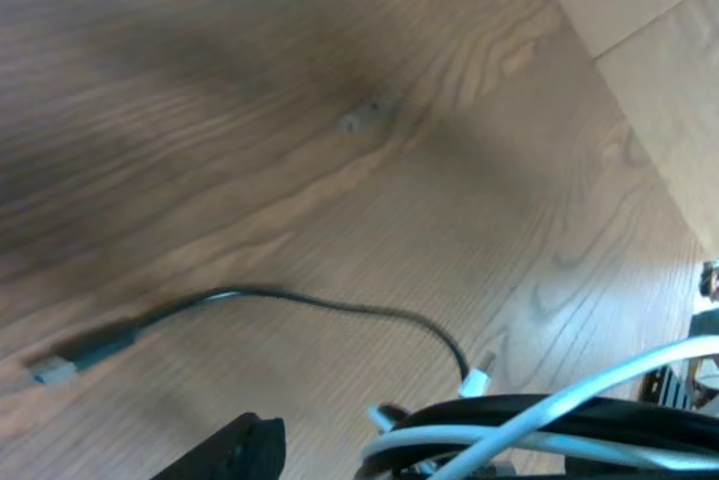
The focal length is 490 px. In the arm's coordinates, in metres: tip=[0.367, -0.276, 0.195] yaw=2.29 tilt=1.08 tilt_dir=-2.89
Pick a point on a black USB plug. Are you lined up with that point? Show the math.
Black USB plug: pixel (108, 338)
Where the gripper would land if lowered vertically: (155, 473)
Error right in the picture ~ -0.037 m
Error up in the picture ~ 0.060 m
Picture right, in the arm's axes = (cos(yaw), sin(yaw)) = (cos(2.29), sin(2.29)) = (-0.659, 0.752)
Picture up, in the arm's axes = (-sin(yaw), cos(yaw)) = (-0.752, -0.659)
Move = error right * picture right + error up * picture up = -0.037 * (-0.659, 0.752) + 0.060 * (-0.752, -0.659) = (-0.021, -0.067) m
New position = tip + move = (0.367, -0.276) + (-0.021, -0.067) = (0.346, -0.343) m
Length of the move = sqrt((-0.021)**2 + (-0.067)**2) = 0.070 m
Lined up (within 0.02 m)? 0.070 >= 0.02, so no
